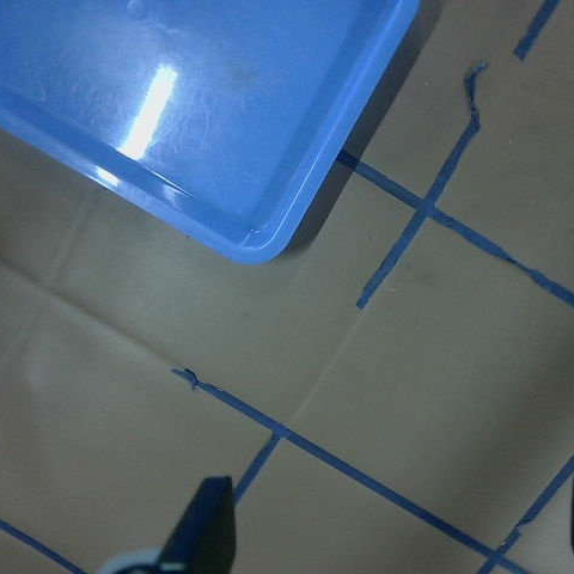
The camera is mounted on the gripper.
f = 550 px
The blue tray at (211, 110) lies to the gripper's left.
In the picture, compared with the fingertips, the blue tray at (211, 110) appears higher.
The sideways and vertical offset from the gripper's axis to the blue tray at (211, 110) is 13.4 cm to the left and 17.5 cm up.
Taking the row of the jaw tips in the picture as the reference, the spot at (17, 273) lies above it.
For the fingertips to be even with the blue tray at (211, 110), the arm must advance 31.0 cm.
